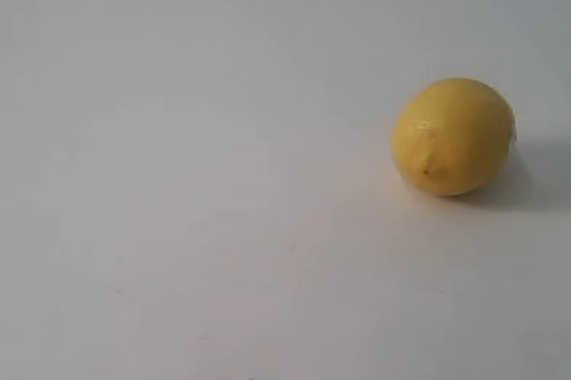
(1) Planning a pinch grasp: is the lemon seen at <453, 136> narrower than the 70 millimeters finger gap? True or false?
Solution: True
